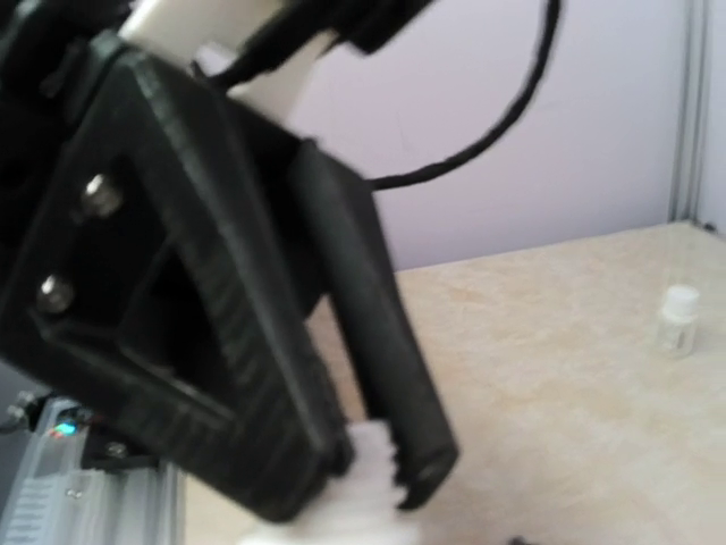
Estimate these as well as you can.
| depth at the surface at (34, 241) | 0.100 m. |
| the surface at (538, 500) range from camera | 0.359 m. |
| the surface at (323, 156) z distance from camera | 0.128 m. |
| the surface at (538, 500) ↔ the surface at (323, 156) distance | 0.317 m. |
| camera-to-surface at (41, 130) distance | 0.103 m. |
| camera-to-surface at (98, 486) distance | 0.396 m. |
